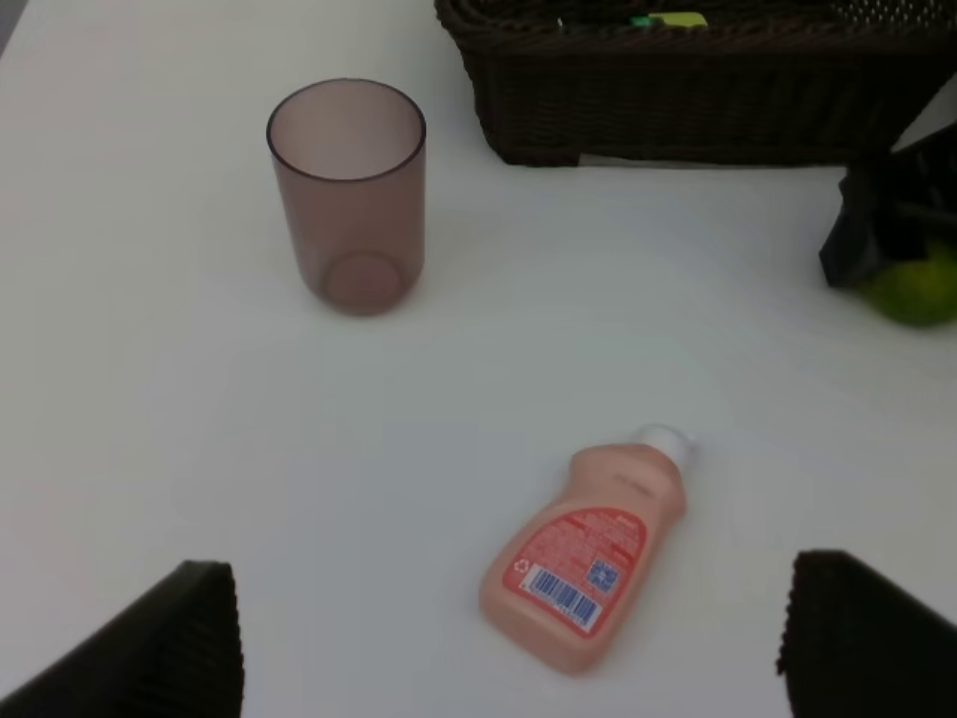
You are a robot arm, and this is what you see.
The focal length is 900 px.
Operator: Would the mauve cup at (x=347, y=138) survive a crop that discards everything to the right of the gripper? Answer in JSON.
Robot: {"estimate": "yes"}
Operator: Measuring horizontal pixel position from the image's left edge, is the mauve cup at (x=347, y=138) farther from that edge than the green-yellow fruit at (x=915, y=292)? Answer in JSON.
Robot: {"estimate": "no"}
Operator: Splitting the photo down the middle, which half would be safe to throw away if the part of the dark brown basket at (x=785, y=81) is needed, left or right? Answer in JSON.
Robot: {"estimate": "left"}
